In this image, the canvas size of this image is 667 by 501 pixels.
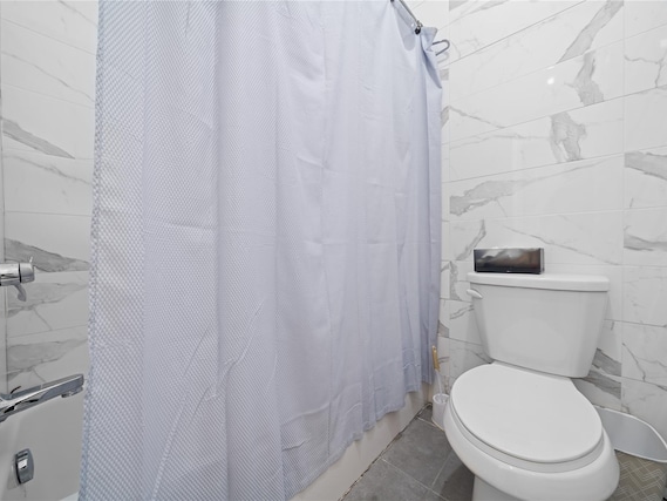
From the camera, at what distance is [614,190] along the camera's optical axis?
940mm

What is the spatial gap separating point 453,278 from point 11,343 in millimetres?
1602

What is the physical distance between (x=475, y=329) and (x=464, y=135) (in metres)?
0.90

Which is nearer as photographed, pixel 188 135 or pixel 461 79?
pixel 188 135

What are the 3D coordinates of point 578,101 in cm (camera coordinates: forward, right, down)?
(100, 91, -55)

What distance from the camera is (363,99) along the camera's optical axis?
982 mm

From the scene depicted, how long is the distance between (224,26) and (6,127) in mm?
716

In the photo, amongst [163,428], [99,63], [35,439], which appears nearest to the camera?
[99,63]

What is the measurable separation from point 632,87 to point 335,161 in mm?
1030

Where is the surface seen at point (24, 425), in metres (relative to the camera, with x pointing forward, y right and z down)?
(0.77, -0.84, 0.47)

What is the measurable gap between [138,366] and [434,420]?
4.22 feet

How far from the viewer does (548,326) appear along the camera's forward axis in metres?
0.93

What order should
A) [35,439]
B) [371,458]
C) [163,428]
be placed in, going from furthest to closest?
[371,458] → [35,439] → [163,428]

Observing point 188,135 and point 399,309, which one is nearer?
point 188,135

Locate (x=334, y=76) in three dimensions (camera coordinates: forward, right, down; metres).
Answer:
(0.85, 0.01, -0.54)

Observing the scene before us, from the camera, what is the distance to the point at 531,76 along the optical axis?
1098 millimetres

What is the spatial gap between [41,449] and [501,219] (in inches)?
68.6

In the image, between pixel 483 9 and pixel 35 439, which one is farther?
pixel 483 9

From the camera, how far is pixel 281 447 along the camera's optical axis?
2.44ft

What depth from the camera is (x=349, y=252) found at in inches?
36.0

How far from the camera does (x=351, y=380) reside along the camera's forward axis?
0.94m

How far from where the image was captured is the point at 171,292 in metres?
0.54

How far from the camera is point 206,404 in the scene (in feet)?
1.89
